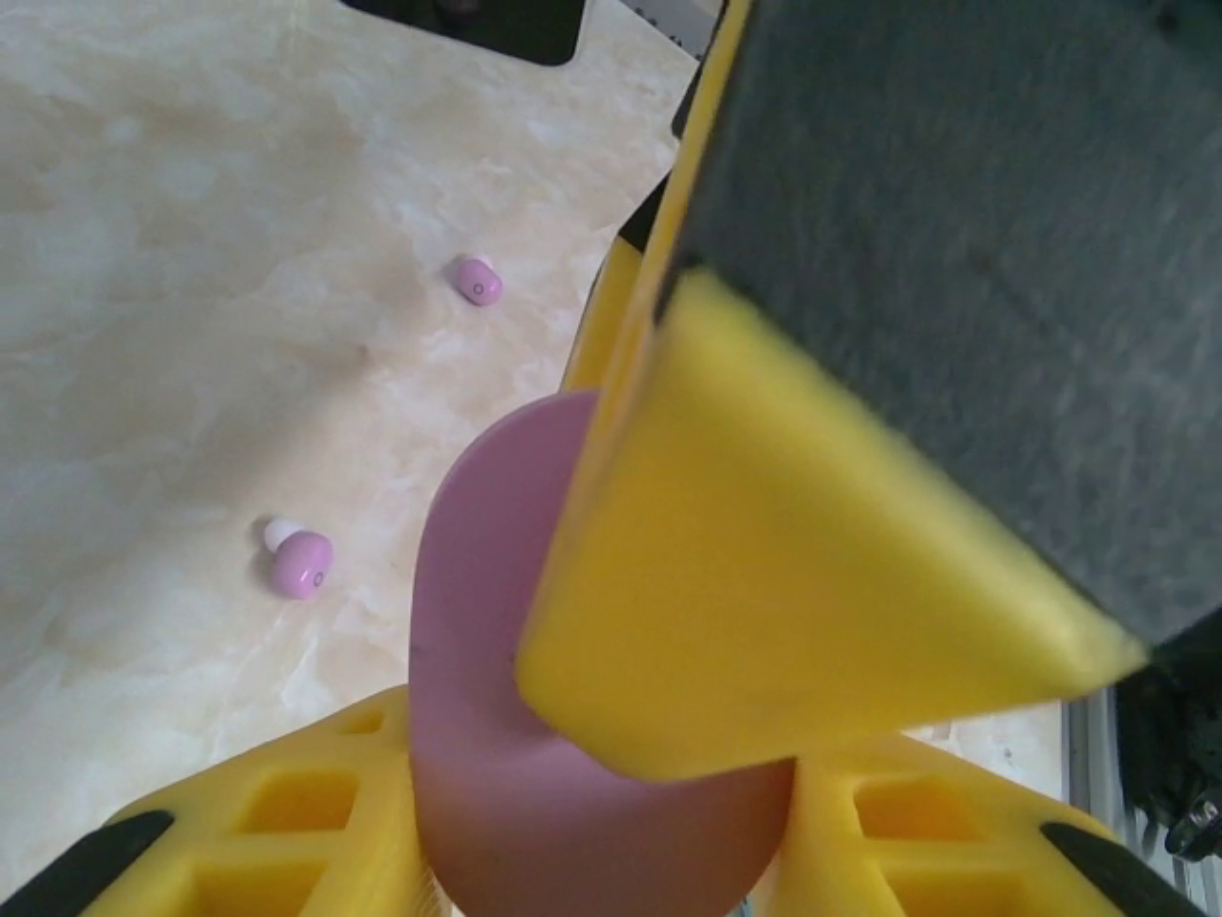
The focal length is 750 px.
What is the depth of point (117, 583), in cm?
21.4
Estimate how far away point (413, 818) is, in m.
0.07
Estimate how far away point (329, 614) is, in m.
0.24
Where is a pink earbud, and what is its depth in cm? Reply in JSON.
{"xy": [302, 553], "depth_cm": 22.8}
